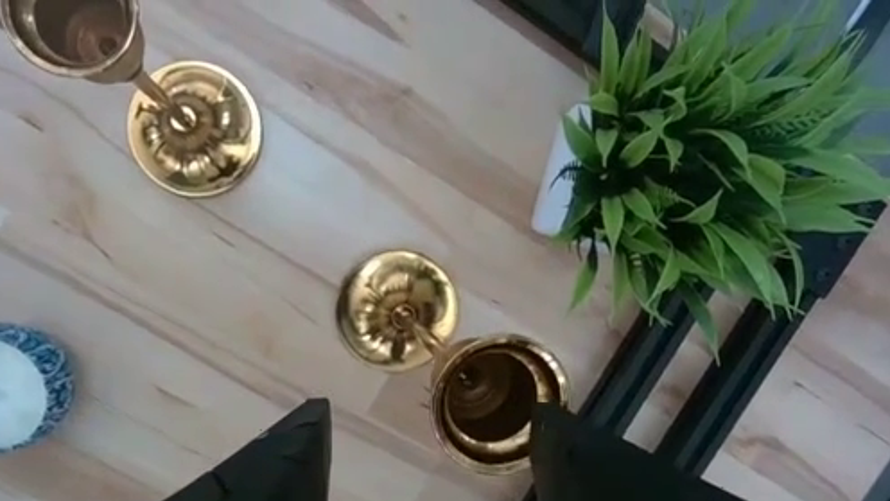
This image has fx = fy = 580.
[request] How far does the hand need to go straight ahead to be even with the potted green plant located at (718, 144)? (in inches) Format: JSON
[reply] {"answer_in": 3.8}
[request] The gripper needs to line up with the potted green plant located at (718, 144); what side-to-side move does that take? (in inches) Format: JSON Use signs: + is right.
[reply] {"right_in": 3.8}
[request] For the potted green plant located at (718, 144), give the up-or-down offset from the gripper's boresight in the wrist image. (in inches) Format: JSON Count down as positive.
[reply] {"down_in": -1.8}
